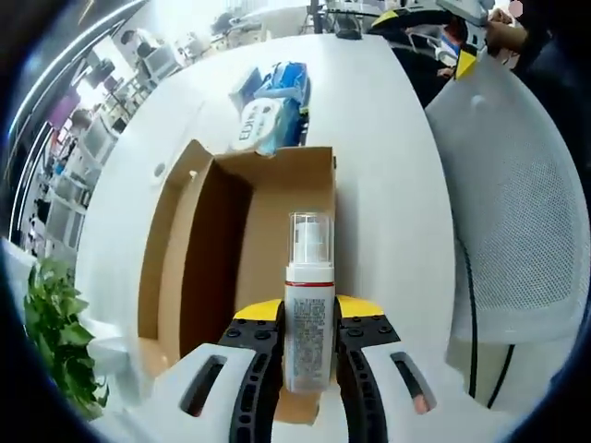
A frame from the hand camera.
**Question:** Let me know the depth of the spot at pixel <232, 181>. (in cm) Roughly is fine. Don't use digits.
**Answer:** Twenty-six centimetres

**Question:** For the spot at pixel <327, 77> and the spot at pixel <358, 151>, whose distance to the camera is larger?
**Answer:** The spot at pixel <327, 77>

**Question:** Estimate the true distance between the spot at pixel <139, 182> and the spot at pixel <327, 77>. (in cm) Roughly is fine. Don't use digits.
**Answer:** Fifty-six centimetres

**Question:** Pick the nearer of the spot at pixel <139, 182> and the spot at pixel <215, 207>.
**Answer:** The spot at pixel <215, 207>

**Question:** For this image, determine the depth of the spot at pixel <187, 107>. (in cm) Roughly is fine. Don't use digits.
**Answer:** Forty-six centimetres

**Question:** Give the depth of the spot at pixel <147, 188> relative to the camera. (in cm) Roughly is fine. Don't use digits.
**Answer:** Thirty-six centimetres

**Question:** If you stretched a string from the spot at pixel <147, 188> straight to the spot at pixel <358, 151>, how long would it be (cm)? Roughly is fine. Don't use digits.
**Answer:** Forty-eight centimetres

